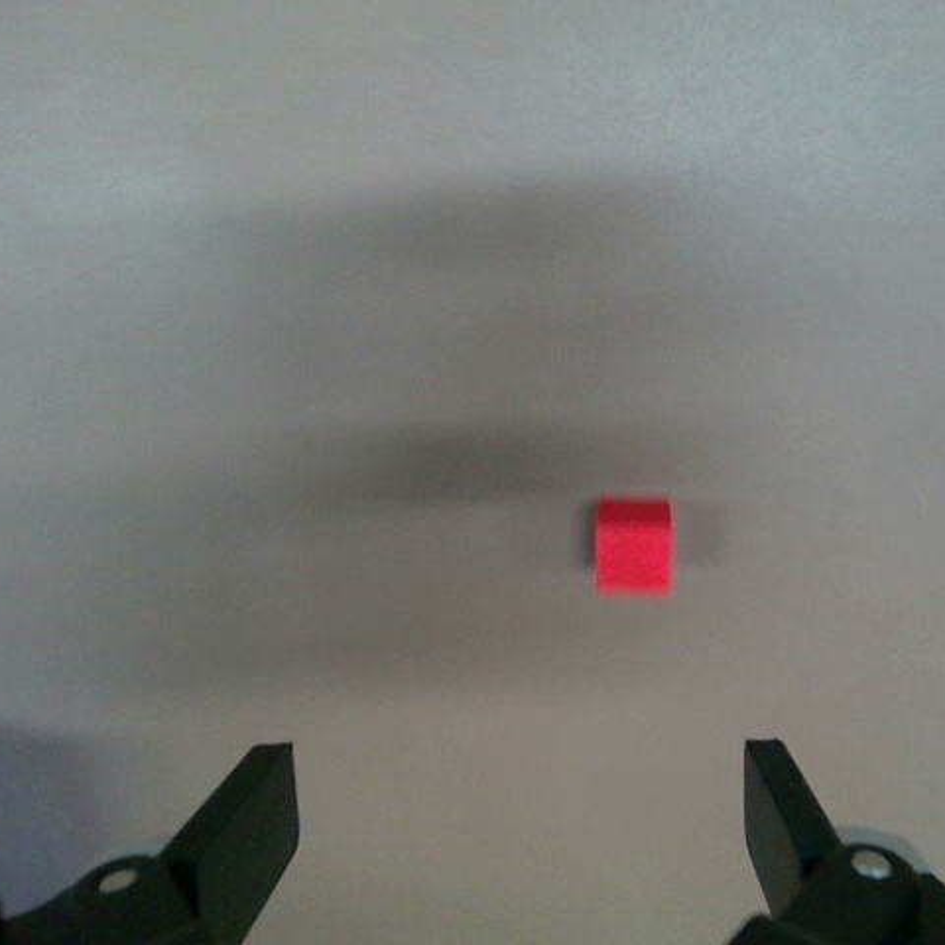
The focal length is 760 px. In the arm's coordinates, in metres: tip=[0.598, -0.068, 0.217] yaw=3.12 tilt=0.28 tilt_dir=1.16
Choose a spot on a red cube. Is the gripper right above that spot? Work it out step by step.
Red cube: pixel (634, 526)
Spot straight below the gripper: (593, 431)
Offset right in the picture ≈ 0.022 m
Offset up in the picture ≈ -0.039 m
Picture right, in the arm's axes = (cos(yaw), sin(yaw)) = (cos(3.12), sin(3.12)) = (-1.000, 0.022)
Picture up, in the arm's axes = (-sin(yaw), cos(yaw)) = (-0.022, -1.000)
Move = offset right * picture right + offset up * picture up = 0.022 * (-1.000, 0.022) + (-0.039) * (-0.022, -1.000) = (-0.021, 0.039) m
New position = tip + move = (0.598, -0.068) + (-0.021, 0.039) = (0.577, -0.029) m
Length of the move = sqrt((-0.021)^2 + 0.039^2) = 0.044 m
Lined up (within 0.02 m)? 0.044 >= 0.02, so no
